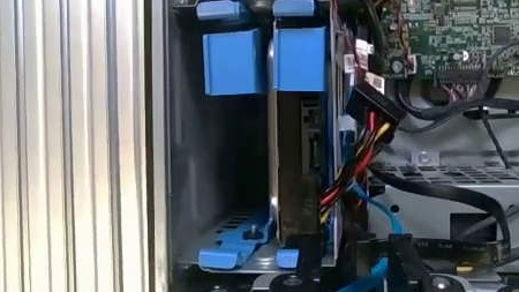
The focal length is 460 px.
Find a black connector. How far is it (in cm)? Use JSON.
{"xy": [365, 98], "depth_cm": 18.5}
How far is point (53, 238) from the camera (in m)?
0.36
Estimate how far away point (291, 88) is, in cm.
19.2
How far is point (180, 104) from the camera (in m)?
0.20
